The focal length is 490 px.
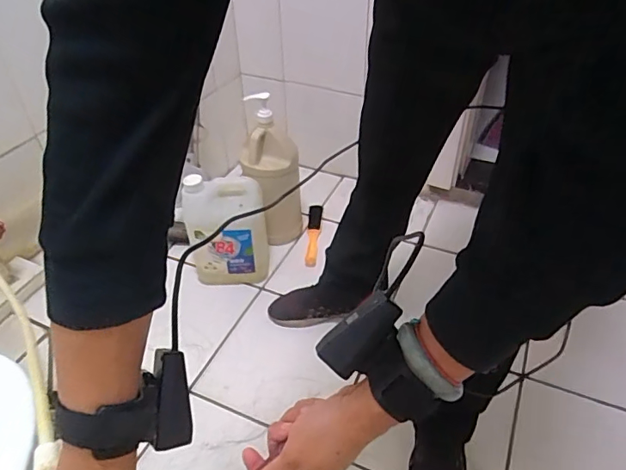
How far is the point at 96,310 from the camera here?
0.283 m

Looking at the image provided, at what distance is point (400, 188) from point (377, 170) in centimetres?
5.0

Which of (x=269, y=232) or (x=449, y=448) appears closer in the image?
(x=449, y=448)

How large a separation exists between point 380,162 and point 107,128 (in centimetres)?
55.0

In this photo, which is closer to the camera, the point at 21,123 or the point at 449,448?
the point at 449,448

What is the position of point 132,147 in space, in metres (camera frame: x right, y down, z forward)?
(-0.099, -0.048, 0.269)

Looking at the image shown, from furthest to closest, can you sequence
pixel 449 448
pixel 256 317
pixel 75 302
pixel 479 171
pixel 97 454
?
pixel 479 171, pixel 256 317, pixel 449 448, pixel 97 454, pixel 75 302

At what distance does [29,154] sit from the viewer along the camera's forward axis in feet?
3.909

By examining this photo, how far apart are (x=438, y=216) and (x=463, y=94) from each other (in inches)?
29.49

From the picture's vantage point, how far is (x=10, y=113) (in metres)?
1.119

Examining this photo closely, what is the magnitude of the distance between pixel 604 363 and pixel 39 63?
1.476m

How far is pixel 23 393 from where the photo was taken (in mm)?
532

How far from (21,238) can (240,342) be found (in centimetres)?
63.0

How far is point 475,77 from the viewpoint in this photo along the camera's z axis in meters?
0.626

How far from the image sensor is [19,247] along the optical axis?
1.211 m

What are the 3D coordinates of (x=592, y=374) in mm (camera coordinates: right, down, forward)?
(612, 304, 1068)

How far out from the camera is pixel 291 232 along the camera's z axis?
130.9cm

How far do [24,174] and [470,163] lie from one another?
46.72 inches

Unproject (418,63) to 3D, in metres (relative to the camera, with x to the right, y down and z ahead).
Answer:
(0.143, -0.233, 0.662)

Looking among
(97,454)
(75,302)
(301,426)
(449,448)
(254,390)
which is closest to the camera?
(75,302)

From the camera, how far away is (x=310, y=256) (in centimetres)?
125.0

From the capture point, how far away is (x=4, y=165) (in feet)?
3.694
